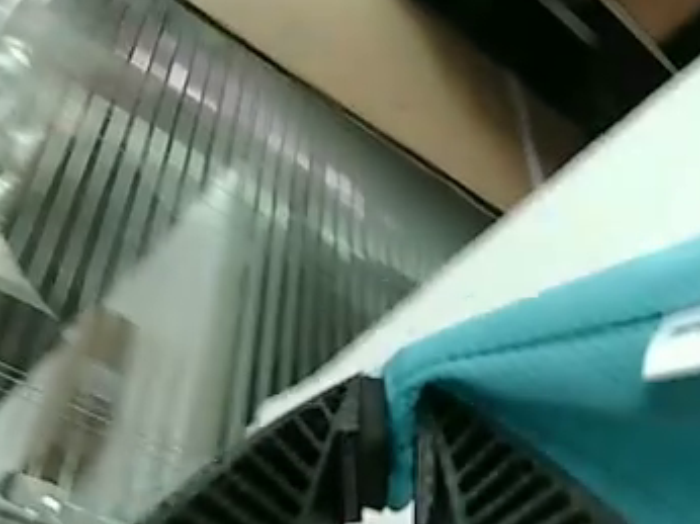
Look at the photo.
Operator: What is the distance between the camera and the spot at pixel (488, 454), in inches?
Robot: 4.3 in
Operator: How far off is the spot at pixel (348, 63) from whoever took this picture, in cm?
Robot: 158.4 cm
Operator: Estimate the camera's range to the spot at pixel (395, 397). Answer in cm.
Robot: 13.1 cm
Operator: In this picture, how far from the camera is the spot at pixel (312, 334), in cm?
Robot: 135.9 cm
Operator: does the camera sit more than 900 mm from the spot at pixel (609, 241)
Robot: Nope
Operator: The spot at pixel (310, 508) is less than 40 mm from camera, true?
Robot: Nope
